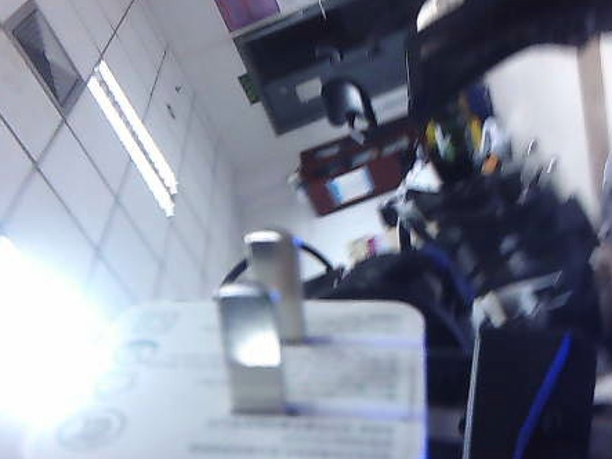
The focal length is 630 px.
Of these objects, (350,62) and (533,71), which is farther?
(533,71)

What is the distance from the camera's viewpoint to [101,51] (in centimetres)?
472.0

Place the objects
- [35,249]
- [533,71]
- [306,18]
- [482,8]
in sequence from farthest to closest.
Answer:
[306,18], [533,71], [35,249], [482,8]

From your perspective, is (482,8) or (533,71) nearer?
(482,8)

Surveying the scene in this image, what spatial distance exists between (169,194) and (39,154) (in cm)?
153.9

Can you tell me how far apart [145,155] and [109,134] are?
45.2 centimetres

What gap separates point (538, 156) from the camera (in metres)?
4.557

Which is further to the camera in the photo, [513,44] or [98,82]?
[98,82]

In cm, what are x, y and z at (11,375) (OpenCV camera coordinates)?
(-121.5, 60.4, 267.2)

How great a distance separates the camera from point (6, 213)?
3.016 meters

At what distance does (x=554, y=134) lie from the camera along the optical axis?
4.014 meters

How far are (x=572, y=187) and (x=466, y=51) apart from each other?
99.97 inches

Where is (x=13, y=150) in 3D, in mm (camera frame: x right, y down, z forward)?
(-1468, -398, 3258)

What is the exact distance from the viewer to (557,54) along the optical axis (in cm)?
346.7

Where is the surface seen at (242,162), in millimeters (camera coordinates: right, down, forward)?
(-678, -717, 6769)

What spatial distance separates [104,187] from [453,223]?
218.5 cm

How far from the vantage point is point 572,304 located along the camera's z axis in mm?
3380

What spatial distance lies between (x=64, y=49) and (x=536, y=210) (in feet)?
10.263

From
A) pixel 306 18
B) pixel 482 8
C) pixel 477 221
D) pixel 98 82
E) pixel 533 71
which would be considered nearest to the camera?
pixel 482 8

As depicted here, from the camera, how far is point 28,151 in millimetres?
3376

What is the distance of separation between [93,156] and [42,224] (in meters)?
0.897

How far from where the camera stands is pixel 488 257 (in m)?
3.476

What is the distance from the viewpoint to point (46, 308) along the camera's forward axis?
3.042m
